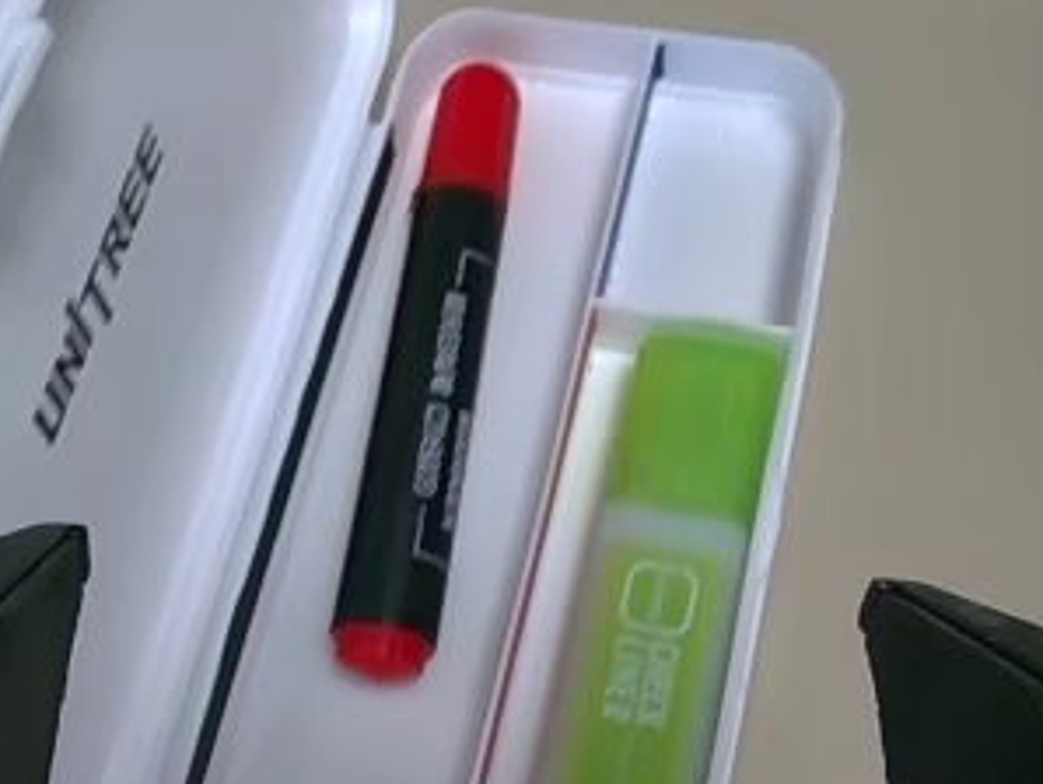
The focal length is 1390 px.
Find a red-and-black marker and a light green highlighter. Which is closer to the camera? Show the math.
Red-and-black marker: at (425, 418), depth ≈ 24.4 cm
Light green highlighter: at (635, 722), depth ≈ 22.2 cm
Depths: 22.2 < 24.4
Answer: light green highlighter
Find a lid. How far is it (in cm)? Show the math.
Pixel: (705, 383)
Endpoints: (629, 405), (773, 434)
Span in pixels = √((773 - 629)² + (434 - 405)²) = 147 px
Actual span ≈ 2.5 cm
Depth = focal length × actual span / span in pixels = 1390 × 2.5 / 147 = 23.6 cm
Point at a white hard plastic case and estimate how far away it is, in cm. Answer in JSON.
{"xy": [113, 267], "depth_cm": 21.5}
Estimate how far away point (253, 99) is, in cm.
24.5
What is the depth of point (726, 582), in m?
0.23
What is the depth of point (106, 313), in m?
0.21
